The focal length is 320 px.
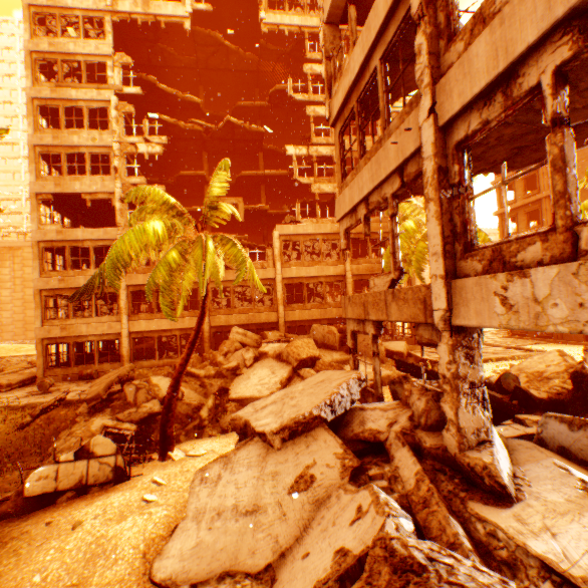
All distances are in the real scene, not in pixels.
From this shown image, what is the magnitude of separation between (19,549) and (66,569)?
1362 mm

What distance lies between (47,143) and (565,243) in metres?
26.3

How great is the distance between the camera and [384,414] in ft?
21.3

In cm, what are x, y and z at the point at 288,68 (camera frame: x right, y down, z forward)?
(-49, -1923, 2775)

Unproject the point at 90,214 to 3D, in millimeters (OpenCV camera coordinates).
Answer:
(-16098, -6305, 25271)

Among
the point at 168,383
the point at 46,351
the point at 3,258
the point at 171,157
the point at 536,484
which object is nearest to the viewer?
the point at 536,484

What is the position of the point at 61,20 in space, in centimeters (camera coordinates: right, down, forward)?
(-1502, -1766, 2080)

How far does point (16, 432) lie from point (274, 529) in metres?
12.8

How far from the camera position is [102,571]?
467 cm

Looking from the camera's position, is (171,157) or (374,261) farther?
(171,157)

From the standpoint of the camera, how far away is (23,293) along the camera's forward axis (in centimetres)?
5911

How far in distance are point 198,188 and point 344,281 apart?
16450 millimetres

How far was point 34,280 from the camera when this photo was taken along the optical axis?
767 inches

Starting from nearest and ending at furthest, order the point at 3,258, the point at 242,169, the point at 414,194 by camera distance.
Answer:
the point at 414,194
the point at 242,169
the point at 3,258

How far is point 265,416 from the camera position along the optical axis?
23.4 ft

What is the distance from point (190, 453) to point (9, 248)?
71.9 metres

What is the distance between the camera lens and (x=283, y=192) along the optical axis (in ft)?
104

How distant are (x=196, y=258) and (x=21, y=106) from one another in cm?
9086

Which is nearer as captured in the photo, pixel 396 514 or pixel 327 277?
pixel 396 514

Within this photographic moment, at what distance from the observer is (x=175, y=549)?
4.75 metres

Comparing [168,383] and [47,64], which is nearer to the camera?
[168,383]

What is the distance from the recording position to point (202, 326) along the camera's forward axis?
10173mm

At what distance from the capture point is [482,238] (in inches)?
710
